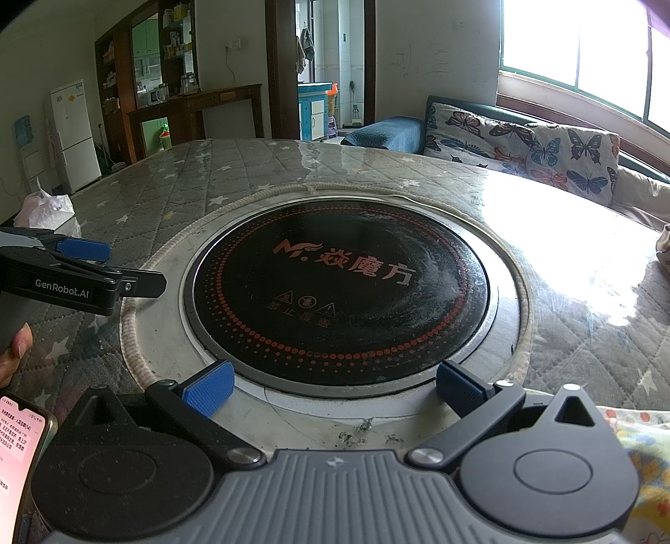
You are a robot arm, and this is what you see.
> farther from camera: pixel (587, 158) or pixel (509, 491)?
Pixel (587, 158), I'd say.
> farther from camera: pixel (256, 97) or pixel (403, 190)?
Pixel (256, 97), I'd say.
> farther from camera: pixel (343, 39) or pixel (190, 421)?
Pixel (343, 39), I'd say.
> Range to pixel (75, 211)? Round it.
I'd say 37 cm.
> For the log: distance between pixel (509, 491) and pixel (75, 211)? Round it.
About 58 cm apart.
